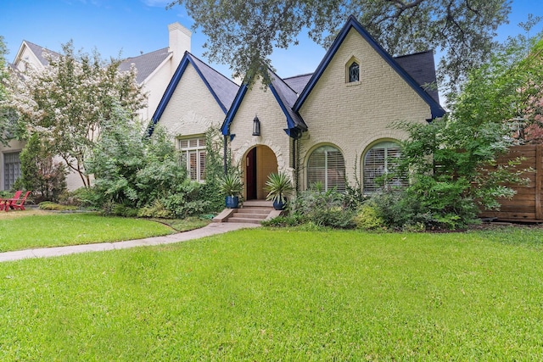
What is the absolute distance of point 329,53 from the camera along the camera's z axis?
34.9 ft

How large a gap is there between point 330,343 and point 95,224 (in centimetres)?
870

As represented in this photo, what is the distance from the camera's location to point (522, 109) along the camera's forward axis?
996 cm

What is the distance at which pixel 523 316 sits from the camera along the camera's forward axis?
2.88m

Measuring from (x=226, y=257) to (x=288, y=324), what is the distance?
8.19ft

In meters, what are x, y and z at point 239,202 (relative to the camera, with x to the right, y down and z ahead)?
(-1.32, 0.88, 11.41)

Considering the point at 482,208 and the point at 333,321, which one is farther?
the point at 482,208

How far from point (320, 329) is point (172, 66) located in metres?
20.2

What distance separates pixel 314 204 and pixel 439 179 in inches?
147

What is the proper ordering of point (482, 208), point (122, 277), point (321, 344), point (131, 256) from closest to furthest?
point (321, 344), point (122, 277), point (131, 256), point (482, 208)

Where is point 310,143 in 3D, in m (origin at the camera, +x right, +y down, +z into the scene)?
(1.59, -1.51, 11.11)

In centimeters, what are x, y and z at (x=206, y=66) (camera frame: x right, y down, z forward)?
(-333, -588, 1413)

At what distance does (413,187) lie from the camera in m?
7.96

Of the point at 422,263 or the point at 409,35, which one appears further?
the point at 409,35

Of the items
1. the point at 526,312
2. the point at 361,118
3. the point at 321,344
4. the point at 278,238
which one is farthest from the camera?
the point at 361,118

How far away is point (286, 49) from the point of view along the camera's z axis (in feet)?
32.2

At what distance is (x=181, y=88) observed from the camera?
13367mm

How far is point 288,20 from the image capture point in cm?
921

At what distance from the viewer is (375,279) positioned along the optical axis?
391 cm

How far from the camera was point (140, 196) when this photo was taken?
441 inches

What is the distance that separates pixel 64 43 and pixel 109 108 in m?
3.58

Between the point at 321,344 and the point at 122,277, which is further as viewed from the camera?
the point at 122,277

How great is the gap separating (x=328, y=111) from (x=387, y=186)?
143 inches
